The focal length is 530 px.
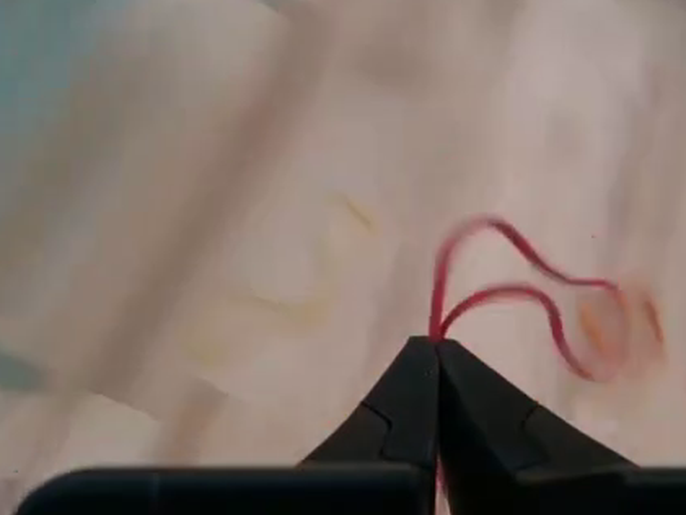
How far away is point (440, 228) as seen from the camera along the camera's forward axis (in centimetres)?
35.2

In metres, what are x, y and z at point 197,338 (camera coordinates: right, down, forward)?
(-0.082, 0.046, 0.306)

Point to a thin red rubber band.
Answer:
(523, 290)

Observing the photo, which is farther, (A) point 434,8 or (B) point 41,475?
(A) point 434,8

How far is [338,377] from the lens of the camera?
0.31m

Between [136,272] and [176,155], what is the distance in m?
0.08

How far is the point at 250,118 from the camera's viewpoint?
0.36 meters

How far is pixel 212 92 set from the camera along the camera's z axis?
0.36 m

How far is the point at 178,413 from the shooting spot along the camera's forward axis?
11.48 inches

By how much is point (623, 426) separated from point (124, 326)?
0.31m

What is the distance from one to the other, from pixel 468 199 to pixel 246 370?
18.6 centimetres

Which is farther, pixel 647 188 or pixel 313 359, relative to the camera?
pixel 647 188

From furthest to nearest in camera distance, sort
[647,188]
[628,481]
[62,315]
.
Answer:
[647,188] → [62,315] → [628,481]

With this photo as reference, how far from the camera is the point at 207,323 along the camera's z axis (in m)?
0.31

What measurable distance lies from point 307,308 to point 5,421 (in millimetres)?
165

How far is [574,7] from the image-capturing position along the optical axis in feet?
1.46

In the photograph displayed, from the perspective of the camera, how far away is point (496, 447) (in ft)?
0.20

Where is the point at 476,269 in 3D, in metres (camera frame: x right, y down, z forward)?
(0.089, 0.008, 0.346)
